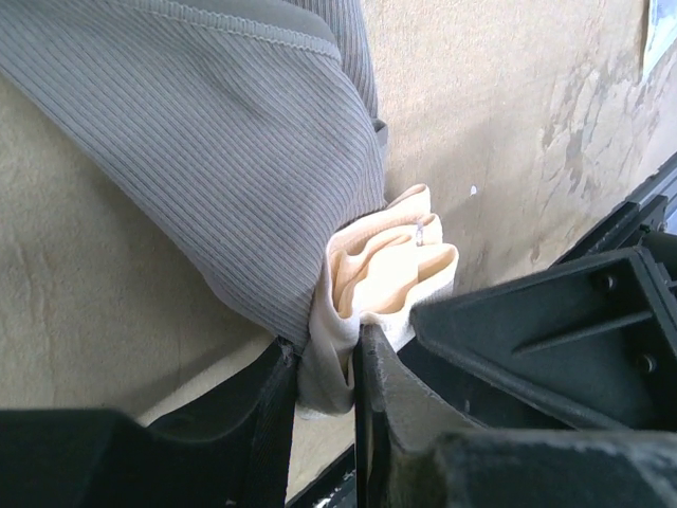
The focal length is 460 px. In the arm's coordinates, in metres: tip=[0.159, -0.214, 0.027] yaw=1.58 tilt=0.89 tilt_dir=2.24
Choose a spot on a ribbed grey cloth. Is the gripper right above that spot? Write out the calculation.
Ribbed grey cloth: pixel (209, 94)
Going straight down, the gripper lands at: (292, 311)
Gap right in the image ≈ -0.032 m
Gap up in the image ≈ 0.074 m
Image right, in the arm's axes = (cos(yaw), sin(yaw)) = (cos(1.58), sin(1.58)) = (-0.009, 1.000)
Image up, in the arm's axes = (-sin(yaw), cos(yaw)) = (-1.000, -0.009)
Move = gap right · image right + gap up · image up = -0.032 · (-0.009, 1.000) + 0.074 · (-1.000, -0.009) = (-0.074, -0.033) m
Goal = tip + move = (0.159, -0.214) + (-0.074, -0.033) = (0.085, -0.247) m
Distance to move = √((-0.074)² + (-0.033)²) = 0.081 m
Lined up (within 0.02 m)? 0.081 ≥ 0.02, so no
